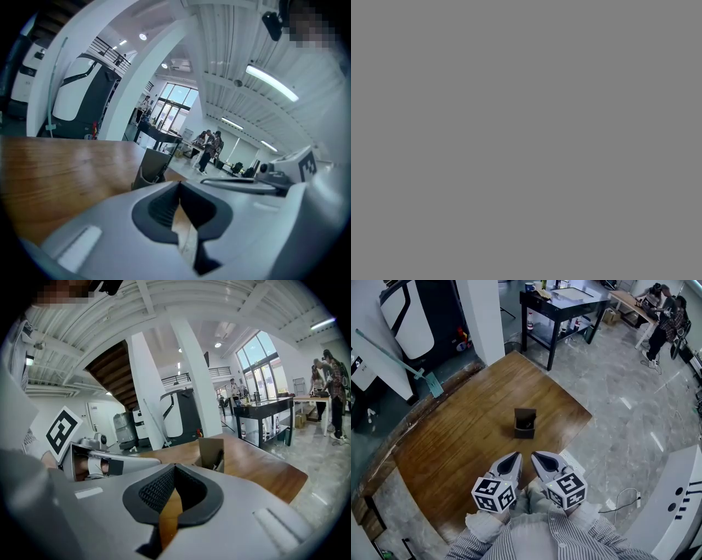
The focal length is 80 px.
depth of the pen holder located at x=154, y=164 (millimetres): 247
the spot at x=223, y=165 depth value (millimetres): 4426
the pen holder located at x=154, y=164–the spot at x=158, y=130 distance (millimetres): 914
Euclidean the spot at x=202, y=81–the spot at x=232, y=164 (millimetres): 4730
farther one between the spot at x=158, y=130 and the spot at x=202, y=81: spot at x=202, y=81
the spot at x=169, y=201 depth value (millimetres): 76
